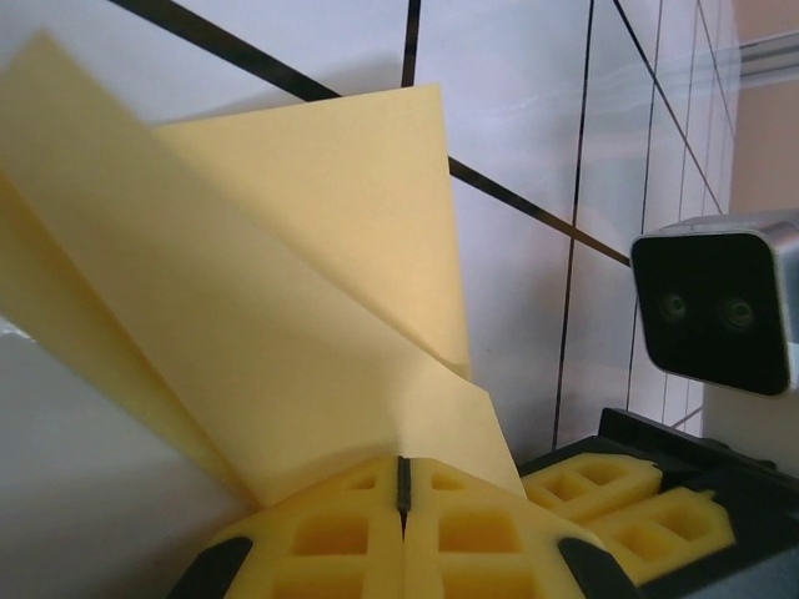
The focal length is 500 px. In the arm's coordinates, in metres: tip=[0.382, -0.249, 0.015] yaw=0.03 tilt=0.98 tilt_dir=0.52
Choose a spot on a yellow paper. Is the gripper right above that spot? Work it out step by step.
Yellow paper: at (303, 387)
Where the gripper would land: (373, 472)
Error right in the picture ≈ -0.020 m
Error up in the picture ≈ 0.021 m
Picture right, in the arm's axes = (cos(yaw), sin(yaw)) = (cos(0.03), sin(0.03)) = (1.000, 0.030)
Picture up, in the arm's axes = (-sin(yaw), cos(yaw)) = (-0.030, 1.000)
Move = error right × picture right + error up × picture up = -0.020 × (1.000, 0.030) + 0.021 × (-0.030, 1.000) = (-0.021, 0.020) m
Goal = tip + move = (0.382, -0.249) + (-0.021, 0.020) = (0.361, -0.229) m
Length of the move = √((-0.021)² + 0.020²) = 0.029 m
Lined up (within 0.02 m)? 0.029 ≥ 0.02, so no
